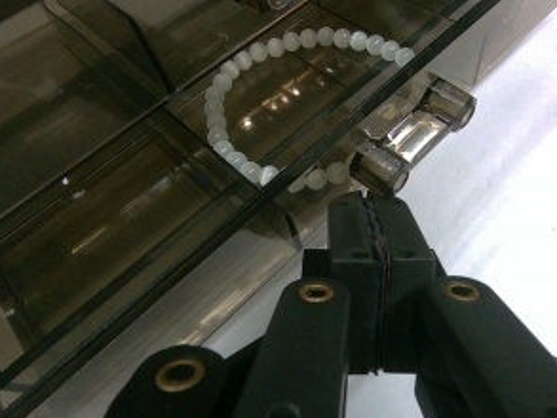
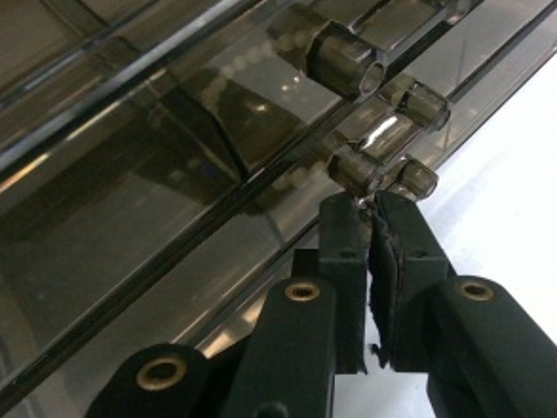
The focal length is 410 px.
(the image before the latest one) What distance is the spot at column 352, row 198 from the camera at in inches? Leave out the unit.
3.7

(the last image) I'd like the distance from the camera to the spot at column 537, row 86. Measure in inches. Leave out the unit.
6.3

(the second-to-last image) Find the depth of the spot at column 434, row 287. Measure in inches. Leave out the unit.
2.7

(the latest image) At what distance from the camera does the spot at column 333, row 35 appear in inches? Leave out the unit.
2.7

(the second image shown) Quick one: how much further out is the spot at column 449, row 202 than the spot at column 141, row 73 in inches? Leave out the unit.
3.5

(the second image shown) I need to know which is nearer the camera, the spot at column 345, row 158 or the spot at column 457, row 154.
spot at column 345, row 158

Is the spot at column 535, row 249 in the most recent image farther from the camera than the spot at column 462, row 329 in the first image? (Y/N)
Y

